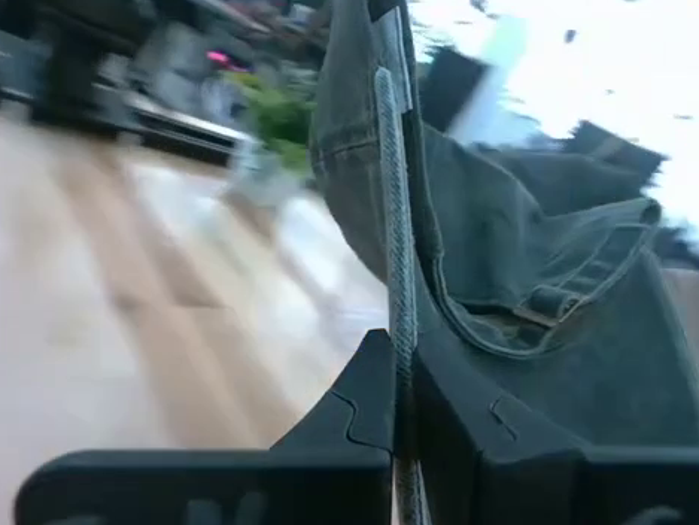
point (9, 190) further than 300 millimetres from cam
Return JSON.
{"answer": true}
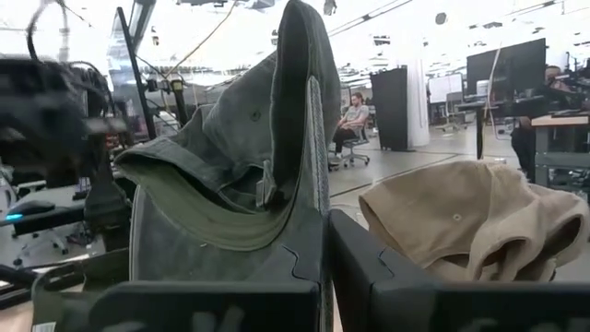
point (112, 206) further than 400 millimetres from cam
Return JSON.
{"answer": true}
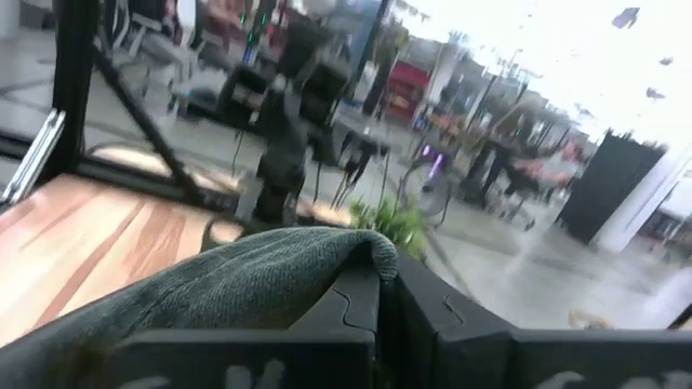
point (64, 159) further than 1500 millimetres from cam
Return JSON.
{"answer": false}
